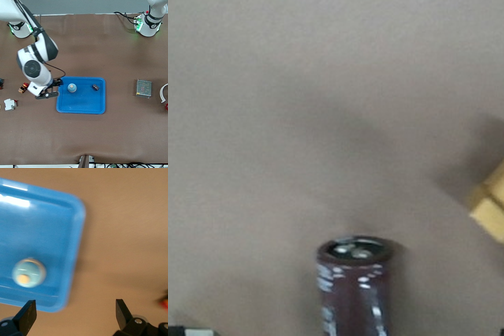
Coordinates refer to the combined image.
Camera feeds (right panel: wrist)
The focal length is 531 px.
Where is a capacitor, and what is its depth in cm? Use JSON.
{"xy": [357, 324], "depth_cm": 19.6}
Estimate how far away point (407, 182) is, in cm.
21.0
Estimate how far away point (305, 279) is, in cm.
22.4
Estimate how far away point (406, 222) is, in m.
0.213
